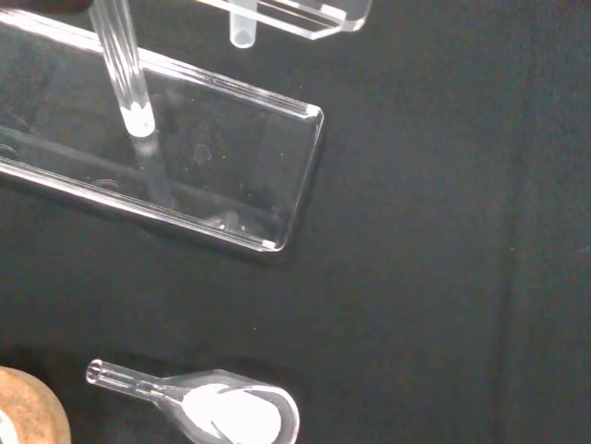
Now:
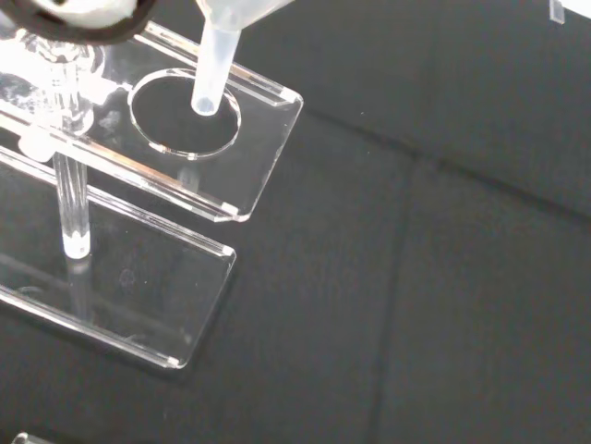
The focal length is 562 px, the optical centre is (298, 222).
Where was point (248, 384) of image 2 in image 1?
[358, 261]
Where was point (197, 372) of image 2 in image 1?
[298, 253]
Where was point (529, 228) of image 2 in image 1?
out of view
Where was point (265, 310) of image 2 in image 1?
[366, 175]
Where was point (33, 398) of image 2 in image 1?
[123, 297]
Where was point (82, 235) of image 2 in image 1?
[143, 106]
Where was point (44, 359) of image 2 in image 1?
[128, 254]
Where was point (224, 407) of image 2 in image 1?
[334, 289]
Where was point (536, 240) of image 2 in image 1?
out of view
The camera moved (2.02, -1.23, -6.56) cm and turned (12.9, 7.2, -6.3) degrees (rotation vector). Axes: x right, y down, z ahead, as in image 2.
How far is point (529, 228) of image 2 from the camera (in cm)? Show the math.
Same point in image 1: out of view, so can't triangulate
Estimated depth ≈ 52.1 cm
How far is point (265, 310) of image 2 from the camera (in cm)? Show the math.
Same point in image 1: (366, 175)
Lens distortion: small
Without the rotation = (366, 175) rotated by (-12.9, -7.2, 6.3) degrees = (293, 306)
Disparity in x = 293 − 265 = 28 px
Pixels from centre = 293 − 298 = -5 px
Depth = (focal length × move right − pixels from centre × move ahead) ÷ disparity = (562 × 2.02 − (-5) × (-6.56)) ÷ 28 = (1135.24 − 32.8) ÷ 28 = 1102.44 ÷ 28 = 39.4 cm
